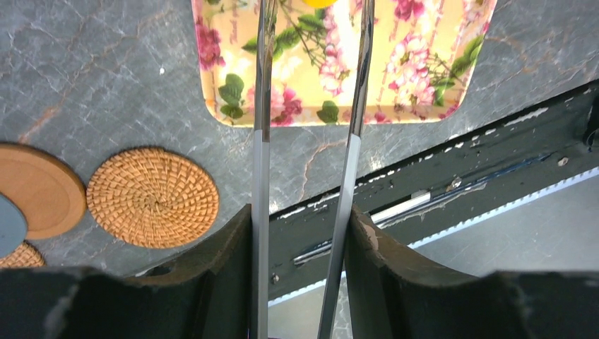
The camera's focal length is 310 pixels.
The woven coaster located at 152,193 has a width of 4.2 inches.
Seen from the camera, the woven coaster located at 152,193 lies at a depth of 10.3 inches.
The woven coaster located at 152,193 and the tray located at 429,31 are 10.4 inches apart.
